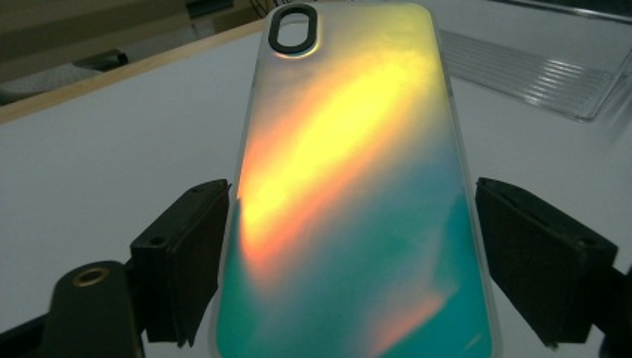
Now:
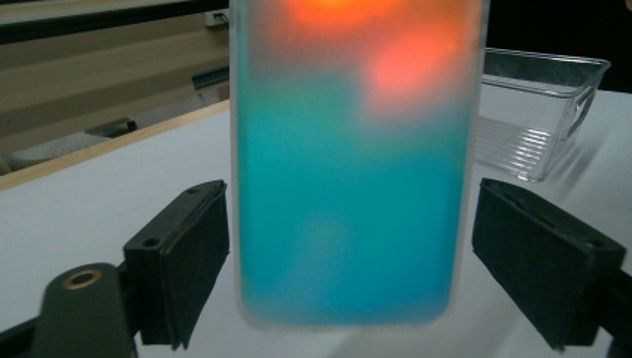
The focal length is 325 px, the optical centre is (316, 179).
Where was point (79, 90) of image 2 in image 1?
[63, 15]
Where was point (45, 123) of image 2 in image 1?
[30, 52]
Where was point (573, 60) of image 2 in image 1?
out of view
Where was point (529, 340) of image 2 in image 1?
hidden
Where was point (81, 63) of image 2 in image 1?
out of view
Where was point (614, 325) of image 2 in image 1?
on the gripper
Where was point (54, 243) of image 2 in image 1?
[80, 176]
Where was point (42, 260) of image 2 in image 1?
[71, 192]
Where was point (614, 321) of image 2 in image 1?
on the gripper
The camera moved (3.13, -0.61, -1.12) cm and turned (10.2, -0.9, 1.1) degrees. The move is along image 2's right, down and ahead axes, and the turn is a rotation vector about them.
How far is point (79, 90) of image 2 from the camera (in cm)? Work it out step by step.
In image 1: (63, 15)
Lens distortion: small
Without the rotation = (63, 15) rotated by (-10.2, 0.9, -1.1) degrees = (85, 88)
Disparity in x = 85 - 79 = 6 px, too small to triangulate
Depth: about 114.1 cm
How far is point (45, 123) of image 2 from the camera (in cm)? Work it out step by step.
In image 1: (30, 52)
Lens distortion: small
Without the rotation = (30, 52) rotated by (-10.2, 0.9, -1.1) degrees = (51, 121)
Disparity in x = 51 - 45 = 6 px, too small to triangulate
Depth: about 111.5 cm
